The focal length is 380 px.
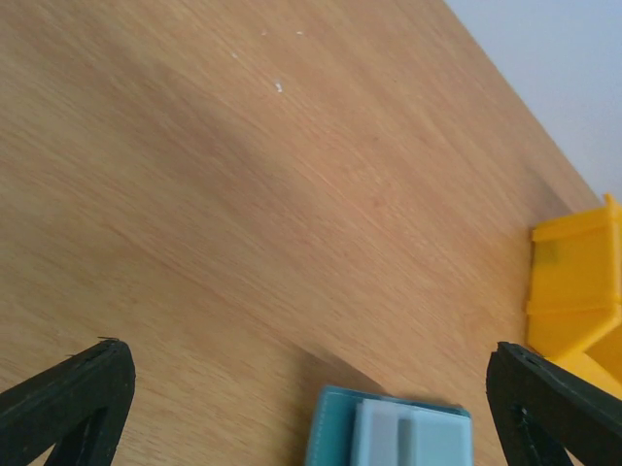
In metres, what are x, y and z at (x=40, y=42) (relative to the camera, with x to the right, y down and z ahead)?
(-0.129, -0.091, 0.182)

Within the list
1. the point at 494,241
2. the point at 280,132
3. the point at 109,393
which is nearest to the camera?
the point at 109,393

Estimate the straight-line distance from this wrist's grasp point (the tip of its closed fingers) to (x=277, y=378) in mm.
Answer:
120

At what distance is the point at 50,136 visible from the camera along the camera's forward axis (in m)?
0.174

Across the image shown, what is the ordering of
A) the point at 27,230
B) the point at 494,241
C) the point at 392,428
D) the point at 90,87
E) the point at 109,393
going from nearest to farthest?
1. the point at 109,393
2. the point at 27,230
3. the point at 90,87
4. the point at 392,428
5. the point at 494,241

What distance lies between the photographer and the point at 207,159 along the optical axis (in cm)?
21.7

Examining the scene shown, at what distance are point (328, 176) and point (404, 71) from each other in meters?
0.168

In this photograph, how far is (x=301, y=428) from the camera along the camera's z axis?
0.674 ft

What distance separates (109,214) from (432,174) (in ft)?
0.871

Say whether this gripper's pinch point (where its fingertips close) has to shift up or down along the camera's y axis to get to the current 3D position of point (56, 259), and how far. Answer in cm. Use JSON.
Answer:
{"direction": "up", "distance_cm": 2.1}

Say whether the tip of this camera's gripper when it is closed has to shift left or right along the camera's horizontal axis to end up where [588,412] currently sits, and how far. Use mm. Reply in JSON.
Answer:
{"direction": "right", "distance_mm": 45}

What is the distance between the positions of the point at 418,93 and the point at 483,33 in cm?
19.0

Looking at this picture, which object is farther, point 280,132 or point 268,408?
point 280,132

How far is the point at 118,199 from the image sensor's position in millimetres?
183

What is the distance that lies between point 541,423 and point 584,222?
14.59 inches

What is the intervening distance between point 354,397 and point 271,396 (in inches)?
1.74

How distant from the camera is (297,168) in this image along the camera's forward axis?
0.253 m

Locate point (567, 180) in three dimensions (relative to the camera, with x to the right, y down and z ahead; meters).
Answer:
(0.361, -0.070, 0.526)

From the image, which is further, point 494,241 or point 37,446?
point 494,241

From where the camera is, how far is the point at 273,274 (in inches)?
8.71

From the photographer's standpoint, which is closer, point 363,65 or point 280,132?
point 280,132

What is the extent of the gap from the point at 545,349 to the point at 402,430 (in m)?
0.185

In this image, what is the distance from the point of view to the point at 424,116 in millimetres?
359

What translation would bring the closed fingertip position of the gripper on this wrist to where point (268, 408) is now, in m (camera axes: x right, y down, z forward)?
(-0.021, 0.060, 0.103)

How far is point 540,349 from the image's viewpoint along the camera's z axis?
13.42 inches

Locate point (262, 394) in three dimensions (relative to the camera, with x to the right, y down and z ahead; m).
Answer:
(-0.024, 0.086, 0.198)

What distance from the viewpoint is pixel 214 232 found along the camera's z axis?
0.680 ft
